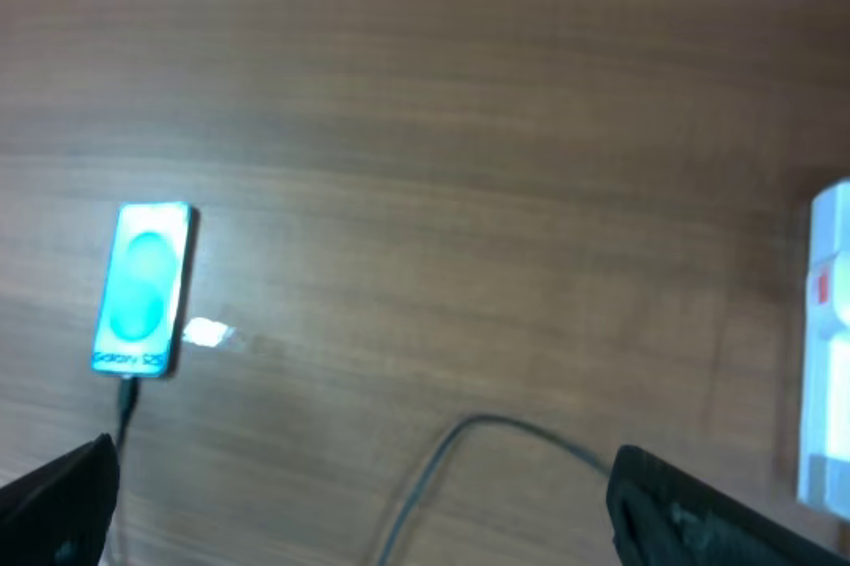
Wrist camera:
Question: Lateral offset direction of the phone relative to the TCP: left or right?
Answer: Left.

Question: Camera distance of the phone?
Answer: 0.415 m.

